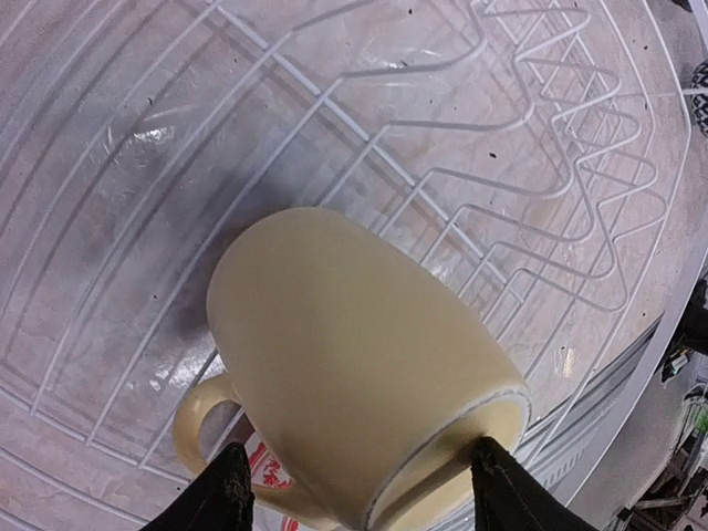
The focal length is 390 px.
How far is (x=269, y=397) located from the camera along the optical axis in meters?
0.102

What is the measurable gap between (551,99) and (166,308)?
0.271 m

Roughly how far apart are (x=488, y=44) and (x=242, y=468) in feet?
0.803

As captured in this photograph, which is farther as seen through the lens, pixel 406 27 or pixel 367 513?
pixel 406 27

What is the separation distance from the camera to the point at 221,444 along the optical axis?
194 mm

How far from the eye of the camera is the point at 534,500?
61 mm

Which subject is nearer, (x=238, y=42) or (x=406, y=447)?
(x=406, y=447)

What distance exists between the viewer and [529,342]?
276mm

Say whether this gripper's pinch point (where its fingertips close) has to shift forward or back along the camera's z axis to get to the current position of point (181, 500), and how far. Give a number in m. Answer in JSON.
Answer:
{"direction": "back", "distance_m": 0.030}

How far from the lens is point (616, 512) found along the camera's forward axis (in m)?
0.569

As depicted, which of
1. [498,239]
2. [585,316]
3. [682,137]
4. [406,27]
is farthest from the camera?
[682,137]

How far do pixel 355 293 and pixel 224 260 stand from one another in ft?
0.199

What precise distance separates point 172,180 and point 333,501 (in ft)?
0.464

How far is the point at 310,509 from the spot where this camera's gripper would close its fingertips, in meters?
0.024

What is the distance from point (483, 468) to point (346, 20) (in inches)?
7.67

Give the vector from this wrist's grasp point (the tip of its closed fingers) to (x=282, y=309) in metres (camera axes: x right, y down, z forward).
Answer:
(-0.022, -0.038, 0.017)

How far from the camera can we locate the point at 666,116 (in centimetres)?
31.1

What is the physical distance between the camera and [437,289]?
11.2cm

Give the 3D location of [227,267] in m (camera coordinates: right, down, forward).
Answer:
(-0.047, 0.000, 0.137)

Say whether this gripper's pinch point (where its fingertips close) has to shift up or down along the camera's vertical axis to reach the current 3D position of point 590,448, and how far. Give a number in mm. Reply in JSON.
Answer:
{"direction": "down", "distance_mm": 40}

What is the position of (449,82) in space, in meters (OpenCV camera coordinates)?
(0.053, -0.103, 0.199)

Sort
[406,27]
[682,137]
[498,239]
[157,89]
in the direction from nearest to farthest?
[157,89]
[406,27]
[498,239]
[682,137]

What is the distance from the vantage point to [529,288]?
26.1 cm

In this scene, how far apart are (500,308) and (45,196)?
271 millimetres

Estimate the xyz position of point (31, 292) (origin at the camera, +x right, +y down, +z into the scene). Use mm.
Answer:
(-151, 12, 138)

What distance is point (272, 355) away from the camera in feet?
0.346

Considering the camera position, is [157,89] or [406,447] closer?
[406,447]
